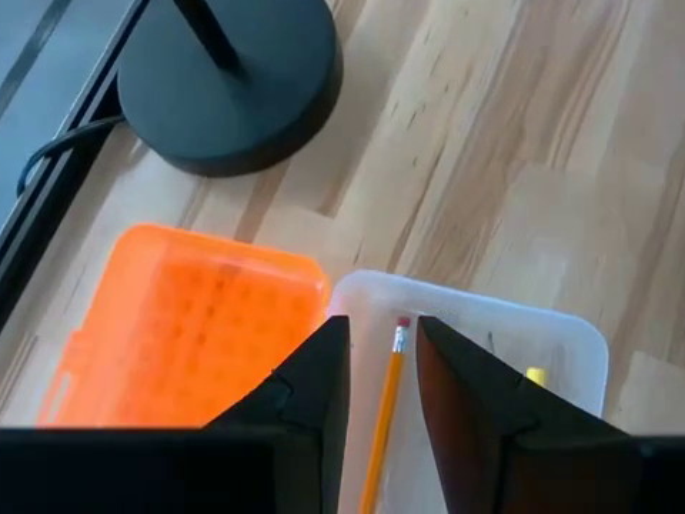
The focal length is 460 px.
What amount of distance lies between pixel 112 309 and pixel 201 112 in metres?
0.13

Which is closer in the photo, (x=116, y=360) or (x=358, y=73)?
(x=116, y=360)

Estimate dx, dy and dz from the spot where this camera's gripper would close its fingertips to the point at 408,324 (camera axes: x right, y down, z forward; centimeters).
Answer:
(2.6, 1.8, 14.7)

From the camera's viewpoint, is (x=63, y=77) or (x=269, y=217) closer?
(x=269, y=217)

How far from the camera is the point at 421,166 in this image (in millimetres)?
287

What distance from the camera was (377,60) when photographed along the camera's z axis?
1.028 ft

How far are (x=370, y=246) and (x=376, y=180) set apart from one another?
43 millimetres

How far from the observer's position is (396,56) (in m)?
0.31

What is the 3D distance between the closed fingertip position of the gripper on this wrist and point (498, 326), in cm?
16.0

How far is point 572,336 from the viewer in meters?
0.22

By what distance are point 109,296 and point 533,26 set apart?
12.37 inches

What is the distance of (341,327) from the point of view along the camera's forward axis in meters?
0.10

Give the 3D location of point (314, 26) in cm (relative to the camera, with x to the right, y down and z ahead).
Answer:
(-1.8, -14.8, 29.7)

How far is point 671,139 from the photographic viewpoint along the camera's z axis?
262 mm

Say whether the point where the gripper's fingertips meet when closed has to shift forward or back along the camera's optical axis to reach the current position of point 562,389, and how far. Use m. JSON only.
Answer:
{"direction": "forward", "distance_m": 0.129}

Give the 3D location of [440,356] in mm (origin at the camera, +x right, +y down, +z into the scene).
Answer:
(18, 18, 83)

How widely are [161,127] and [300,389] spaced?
27.4 cm

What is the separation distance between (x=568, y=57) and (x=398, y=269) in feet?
0.56

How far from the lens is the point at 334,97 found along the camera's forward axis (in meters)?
0.31

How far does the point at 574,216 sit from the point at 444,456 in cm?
21.8

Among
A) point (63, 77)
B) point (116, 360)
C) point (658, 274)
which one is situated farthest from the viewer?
point (63, 77)

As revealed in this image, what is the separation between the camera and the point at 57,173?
315 mm

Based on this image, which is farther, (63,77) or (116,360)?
(63,77)

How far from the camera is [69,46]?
156.6 centimetres

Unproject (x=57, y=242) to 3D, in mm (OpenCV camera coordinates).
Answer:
(-199, -10, 322)

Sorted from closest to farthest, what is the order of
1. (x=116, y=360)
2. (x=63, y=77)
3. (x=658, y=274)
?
(x=658, y=274) < (x=116, y=360) < (x=63, y=77)

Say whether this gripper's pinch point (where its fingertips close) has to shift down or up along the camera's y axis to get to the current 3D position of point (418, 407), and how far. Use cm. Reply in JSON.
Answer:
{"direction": "down", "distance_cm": 6.1}
